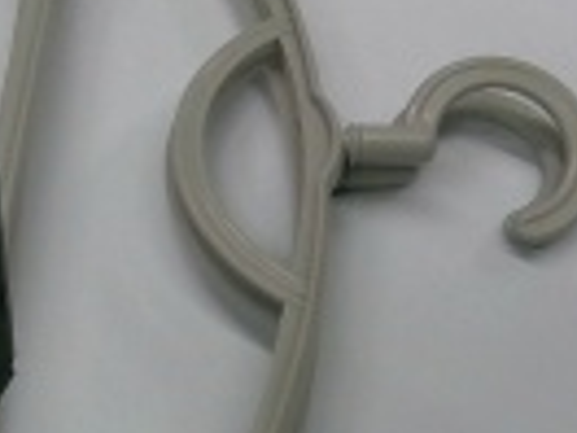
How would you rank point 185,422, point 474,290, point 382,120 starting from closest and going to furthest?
point 185,422
point 474,290
point 382,120

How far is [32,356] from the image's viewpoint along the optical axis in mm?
268

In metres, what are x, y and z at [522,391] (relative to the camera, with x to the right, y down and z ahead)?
(0.065, 0.048, 0.265)

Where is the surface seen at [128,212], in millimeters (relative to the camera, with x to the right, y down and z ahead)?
(-50, -2, 300)

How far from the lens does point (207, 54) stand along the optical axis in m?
0.347

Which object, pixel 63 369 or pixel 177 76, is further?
pixel 177 76

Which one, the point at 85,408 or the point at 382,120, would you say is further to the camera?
the point at 382,120

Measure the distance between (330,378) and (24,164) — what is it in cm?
12.1

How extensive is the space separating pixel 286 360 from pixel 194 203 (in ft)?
0.198

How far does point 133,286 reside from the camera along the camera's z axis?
283 millimetres

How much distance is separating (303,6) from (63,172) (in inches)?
4.66

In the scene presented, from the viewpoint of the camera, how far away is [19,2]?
13.41 inches

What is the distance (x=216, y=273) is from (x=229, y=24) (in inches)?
4.57

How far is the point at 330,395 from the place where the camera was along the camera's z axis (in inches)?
10.34

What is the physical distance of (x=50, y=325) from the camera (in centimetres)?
27.4

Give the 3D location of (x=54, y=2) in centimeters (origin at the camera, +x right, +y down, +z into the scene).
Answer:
(-8.9, -8.2, 36.1)

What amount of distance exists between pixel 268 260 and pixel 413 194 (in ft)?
0.202

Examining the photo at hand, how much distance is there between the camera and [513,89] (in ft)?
1.022

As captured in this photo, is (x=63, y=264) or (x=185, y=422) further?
(x=63, y=264)

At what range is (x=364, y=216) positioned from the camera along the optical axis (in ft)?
0.991

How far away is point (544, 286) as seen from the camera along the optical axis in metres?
0.287

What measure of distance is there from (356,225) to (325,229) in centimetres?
2.3

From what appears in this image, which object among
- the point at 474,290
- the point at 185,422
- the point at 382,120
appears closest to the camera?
the point at 185,422
